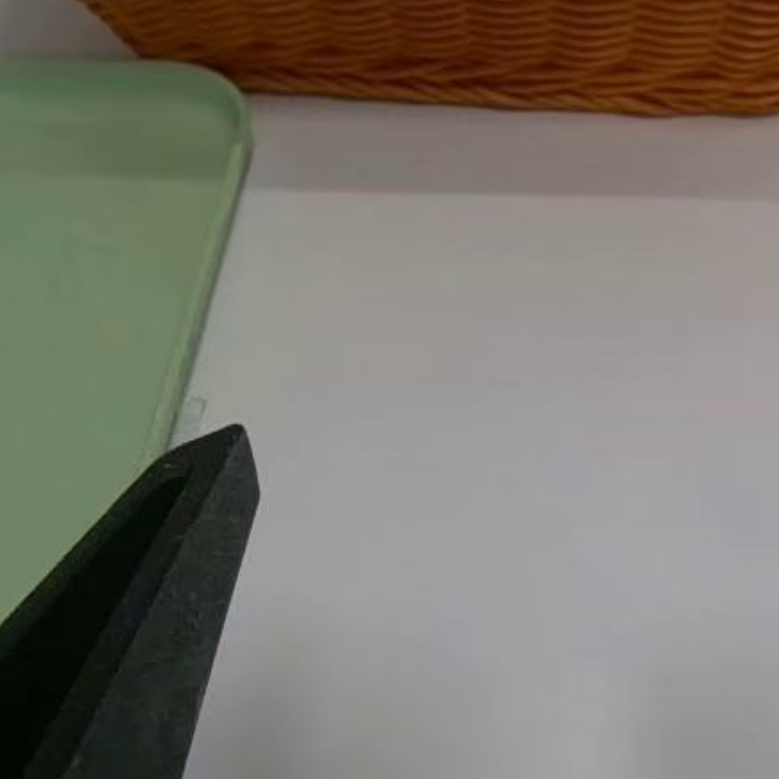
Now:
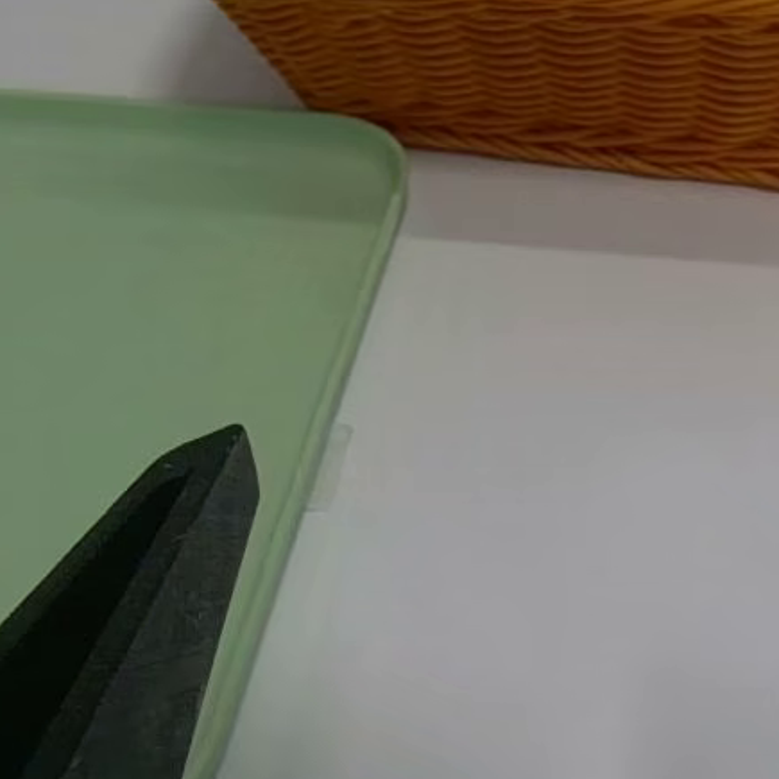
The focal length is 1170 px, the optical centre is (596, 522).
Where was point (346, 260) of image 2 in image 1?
[190, 219]
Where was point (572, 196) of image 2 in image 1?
[429, 134]
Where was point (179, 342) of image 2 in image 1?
[12, 321]
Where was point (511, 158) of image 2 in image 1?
[362, 97]
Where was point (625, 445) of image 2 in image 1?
[498, 397]
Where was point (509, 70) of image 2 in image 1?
[347, 2]
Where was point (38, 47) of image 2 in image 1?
out of view
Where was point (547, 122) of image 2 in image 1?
[395, 57]
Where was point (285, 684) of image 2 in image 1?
hidden
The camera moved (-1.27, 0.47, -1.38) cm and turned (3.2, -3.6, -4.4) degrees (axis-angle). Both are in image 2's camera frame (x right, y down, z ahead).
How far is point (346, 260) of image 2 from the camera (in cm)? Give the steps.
In image 1: (190, 219)
Lens distortion: small
Without the rotation = (190, 219) rotated by (-3.2, 3.6, 4.4) degrees = (296, 266)
Disparity in x = 296 - 346 = -50 px
Pixels from centre = 296 - 596 = -300 px
Depth = (focal length * move right - pixels from centre * move ahead) / disparity = (1170 * (-1.27) - (-300) * (-1.38)) / (-50) = (-1485.9 - 414) / (-50) = -1899.9 / (-50) = 38.0 cm
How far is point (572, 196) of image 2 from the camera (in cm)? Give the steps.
In image 1: (429, 134)
Lens distortion: small
Without the rotation = (429, 134) rotated by (-3.2, 3.6, 4.4) degrees = (533, 199)
Disparity in x = 533 - 572 = -39 px
Pixels from centre = 533 - 596 = -63 px
Depth = (focal length * move right - pixels from centre * move ahead) / disparity = (1170 * (-1.27) - (-63) * (-1.38)) / (-39) = (-1485.9 - 86.94) / (-39) = -1572.84 / (-39) = 40.3 cm
